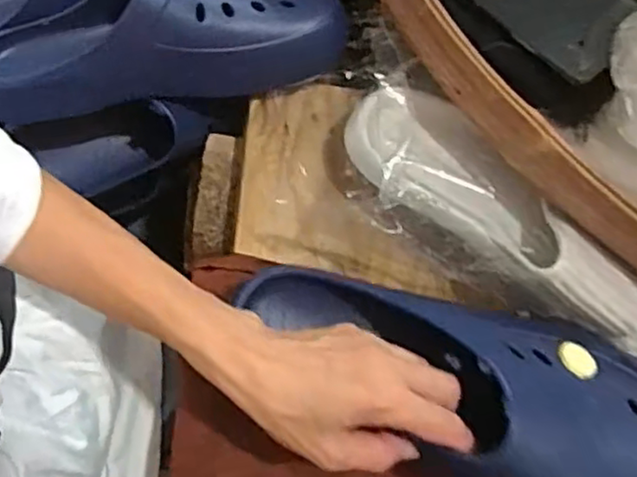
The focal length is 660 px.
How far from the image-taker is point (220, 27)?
46.1 cm

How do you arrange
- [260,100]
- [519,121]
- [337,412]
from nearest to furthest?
[337,412]
[519,121]
[260,100]

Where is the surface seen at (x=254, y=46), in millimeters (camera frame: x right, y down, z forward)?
(-47, -143, 470)

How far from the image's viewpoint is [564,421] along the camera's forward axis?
422 mm

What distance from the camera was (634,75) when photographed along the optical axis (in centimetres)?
45.7

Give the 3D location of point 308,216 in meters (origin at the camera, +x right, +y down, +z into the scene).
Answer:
(-0.009, -0.018, 0.508)

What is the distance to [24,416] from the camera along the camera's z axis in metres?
0.446

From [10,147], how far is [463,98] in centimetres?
29.6

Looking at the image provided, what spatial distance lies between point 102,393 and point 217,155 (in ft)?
0.691

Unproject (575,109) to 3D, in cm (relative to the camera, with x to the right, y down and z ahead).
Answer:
(17.8, -9.4, 49.0)

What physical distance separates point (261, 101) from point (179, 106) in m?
0.067

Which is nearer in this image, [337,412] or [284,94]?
[337,412]

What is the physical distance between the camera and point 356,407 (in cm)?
37.6

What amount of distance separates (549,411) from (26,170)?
1.102 ft

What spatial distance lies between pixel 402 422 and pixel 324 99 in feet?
0.852

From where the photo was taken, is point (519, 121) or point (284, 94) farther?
point (284, 94)

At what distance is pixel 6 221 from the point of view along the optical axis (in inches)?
14.12

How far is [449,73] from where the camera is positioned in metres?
0.447

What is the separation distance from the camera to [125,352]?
544 millimetres

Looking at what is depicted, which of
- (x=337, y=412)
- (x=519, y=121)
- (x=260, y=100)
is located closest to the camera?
(x=337, y=412)

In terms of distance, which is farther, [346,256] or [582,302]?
[346,256]

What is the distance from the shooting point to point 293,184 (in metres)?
0.479

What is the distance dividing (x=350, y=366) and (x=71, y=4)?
1.191ft
